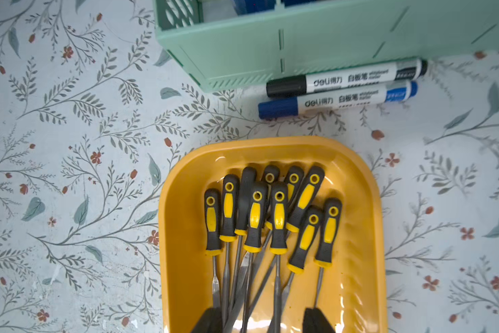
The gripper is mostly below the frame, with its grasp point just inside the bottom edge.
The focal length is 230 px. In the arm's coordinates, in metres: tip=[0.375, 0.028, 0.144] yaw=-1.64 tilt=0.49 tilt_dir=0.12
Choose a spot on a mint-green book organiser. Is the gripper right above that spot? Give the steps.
Mint-green book organiser: at (380, 25)
Spot straight below the gripper: (279, 249)
Offset right in the picture ≈ 0.072 m
Offset up in the picture ≈ 0.160 m
Picture right, in the arm's axes = (cos(yaw), sin(yaw)) = (cos(-1.64), sin(-1.64)) = (-0.069, -0.998)
Picture up, in the arm's axes = (-sin(yaw), cos(yaw)) = (0.998, -0.069)
Move = offset right × picture right + offset up × picture up = 0.072 × (-0.069, -0.998) + 0.160 × (0.998, -0.069) = (0.155, -0.083) m
New position = tip + move = (0.375, 0.028) + (0.155, -0.083) = (0.530, -0.055) m
Length of the move = √(0.155² + (-0.083)²) = 0.176 m
Lined up (within 0.02 m)? 0.176 ≥ 0.02, so no
